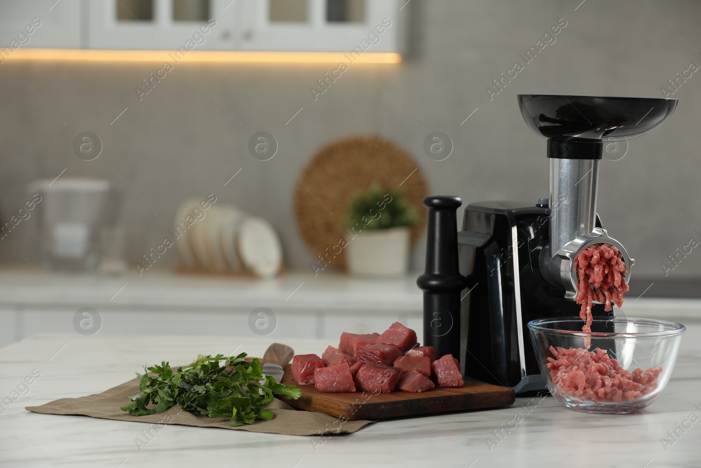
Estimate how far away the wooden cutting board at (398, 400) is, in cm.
198.3
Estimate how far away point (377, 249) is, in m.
3.614
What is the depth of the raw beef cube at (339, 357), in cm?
206.0
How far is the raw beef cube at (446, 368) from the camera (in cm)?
202.9
